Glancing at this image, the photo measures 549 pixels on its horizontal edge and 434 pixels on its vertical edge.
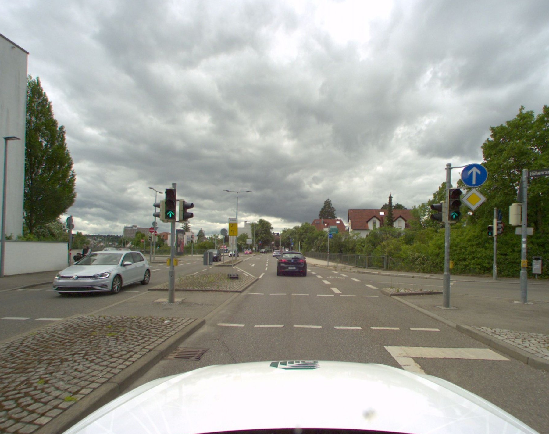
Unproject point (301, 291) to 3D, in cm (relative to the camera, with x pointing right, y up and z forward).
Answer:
(101, -267, 1043)

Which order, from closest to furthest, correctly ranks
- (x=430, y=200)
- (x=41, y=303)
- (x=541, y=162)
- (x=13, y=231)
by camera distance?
(x=41, y=303) < (x=541, y=162) < (x=13, y=231) < (x=430, y=200)

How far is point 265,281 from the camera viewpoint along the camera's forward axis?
13734mm

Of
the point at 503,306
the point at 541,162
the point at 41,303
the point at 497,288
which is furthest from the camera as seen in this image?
the point at 541,162

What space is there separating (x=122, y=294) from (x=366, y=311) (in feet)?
25.1

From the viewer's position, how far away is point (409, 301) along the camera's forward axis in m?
8.24

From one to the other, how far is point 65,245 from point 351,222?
58276 millimetres

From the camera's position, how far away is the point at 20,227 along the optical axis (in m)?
17.6

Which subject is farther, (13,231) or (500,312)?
(13,231)

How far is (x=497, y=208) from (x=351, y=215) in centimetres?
5551

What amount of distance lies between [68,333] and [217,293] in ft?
16.6

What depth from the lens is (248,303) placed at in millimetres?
8183

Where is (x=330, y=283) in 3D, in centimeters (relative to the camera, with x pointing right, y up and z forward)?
(256, -298, 1289)

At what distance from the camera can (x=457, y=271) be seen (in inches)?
663

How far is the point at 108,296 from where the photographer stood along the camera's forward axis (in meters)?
9.29

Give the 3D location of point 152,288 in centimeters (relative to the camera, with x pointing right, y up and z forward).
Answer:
(-424, -252, 1043)

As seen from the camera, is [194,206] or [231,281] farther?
[231,281]

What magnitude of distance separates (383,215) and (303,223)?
18916mm

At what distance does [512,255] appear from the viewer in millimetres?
14992

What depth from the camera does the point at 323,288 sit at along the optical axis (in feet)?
37.0

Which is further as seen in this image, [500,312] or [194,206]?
[194,206]

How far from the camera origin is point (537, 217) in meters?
15.3

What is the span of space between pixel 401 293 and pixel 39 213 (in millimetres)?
21144
